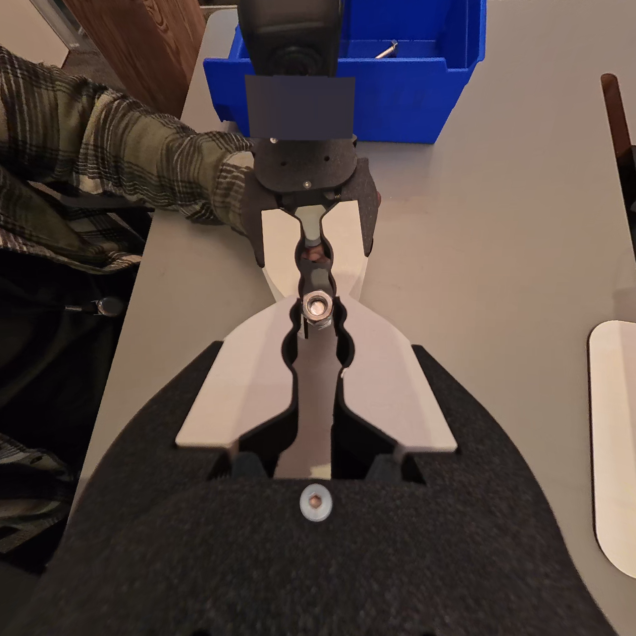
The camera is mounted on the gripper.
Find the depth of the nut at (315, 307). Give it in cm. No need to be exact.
15 centimetres
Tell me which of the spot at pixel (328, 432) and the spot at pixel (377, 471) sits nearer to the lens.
The spot at pixel (377, 471)
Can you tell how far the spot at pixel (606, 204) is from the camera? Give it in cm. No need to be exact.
31 centimetres
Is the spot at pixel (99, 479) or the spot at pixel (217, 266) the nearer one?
The spot at pixel (99, 479)
